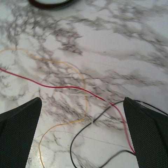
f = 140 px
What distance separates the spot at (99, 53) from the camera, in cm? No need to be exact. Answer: 33 centimetres
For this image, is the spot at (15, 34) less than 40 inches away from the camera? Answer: yes
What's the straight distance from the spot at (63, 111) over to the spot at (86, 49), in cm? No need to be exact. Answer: 16 centimetres
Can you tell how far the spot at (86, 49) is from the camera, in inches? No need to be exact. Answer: 14 inches
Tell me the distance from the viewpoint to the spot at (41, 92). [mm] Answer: 332 millimetres
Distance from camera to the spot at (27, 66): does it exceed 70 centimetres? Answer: no
